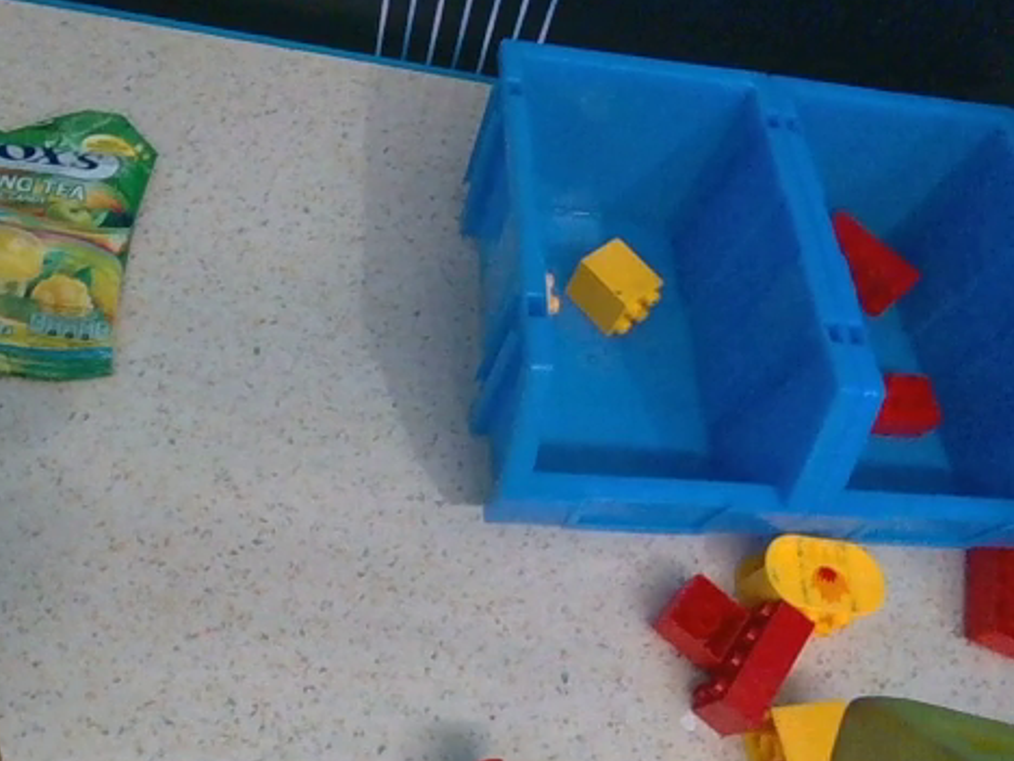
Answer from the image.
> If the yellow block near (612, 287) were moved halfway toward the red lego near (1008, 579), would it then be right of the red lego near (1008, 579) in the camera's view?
no
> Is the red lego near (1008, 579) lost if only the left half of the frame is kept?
yes
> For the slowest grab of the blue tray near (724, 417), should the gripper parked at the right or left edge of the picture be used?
left
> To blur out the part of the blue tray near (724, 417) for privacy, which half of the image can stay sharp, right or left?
left
